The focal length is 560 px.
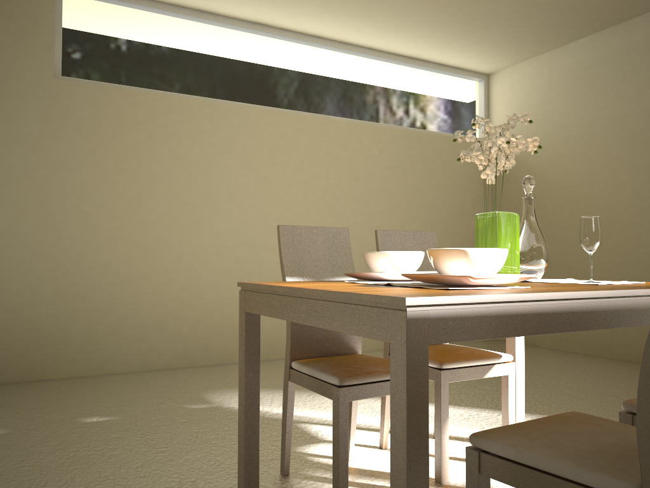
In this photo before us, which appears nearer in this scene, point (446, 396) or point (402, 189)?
point (446, 396)

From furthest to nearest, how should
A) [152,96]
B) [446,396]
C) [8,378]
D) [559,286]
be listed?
1. [152,96]
2. [8,378]
3. [446,396]
4. [559,286]

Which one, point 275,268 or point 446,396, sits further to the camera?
point 275,268

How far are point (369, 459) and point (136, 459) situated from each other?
1017 mm

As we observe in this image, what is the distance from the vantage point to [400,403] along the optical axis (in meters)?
1.18

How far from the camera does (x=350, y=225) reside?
17.6ft

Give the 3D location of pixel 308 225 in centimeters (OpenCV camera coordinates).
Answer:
(-15, -17, 514)

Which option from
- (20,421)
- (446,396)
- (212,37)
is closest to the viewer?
(446,396)

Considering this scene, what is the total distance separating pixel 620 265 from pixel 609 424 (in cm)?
414

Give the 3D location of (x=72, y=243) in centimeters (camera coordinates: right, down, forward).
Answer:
(-187, -1, 417)

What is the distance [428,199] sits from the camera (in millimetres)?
5825

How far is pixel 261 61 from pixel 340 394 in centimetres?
389

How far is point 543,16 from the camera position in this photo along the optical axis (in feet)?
16.0

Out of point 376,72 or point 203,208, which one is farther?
point 376,72

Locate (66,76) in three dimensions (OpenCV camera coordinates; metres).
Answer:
(-1.97, -1.27, 4.29)

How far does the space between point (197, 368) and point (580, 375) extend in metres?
2.99

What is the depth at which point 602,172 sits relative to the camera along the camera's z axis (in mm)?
5153

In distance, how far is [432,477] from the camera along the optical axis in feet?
7.42

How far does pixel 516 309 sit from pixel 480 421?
6.39 ft

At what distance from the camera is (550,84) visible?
5.67 meters

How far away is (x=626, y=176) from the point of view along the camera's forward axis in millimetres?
4950

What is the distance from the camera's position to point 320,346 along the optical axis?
2314 millimetres

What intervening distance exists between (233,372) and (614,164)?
149 inches
